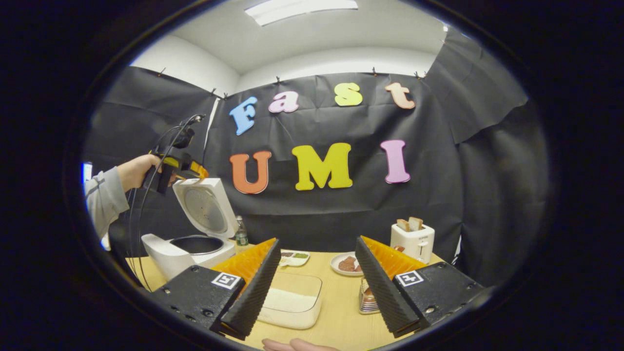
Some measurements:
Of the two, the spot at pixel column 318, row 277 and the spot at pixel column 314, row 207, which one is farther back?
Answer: the spot at pixel column 314, row 207
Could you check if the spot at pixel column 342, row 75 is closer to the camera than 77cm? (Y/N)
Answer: N
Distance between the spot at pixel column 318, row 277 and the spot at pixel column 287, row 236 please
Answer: 50.9cm
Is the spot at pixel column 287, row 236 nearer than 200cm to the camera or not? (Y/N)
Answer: Y
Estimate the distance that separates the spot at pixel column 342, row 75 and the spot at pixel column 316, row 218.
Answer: 129.1cm
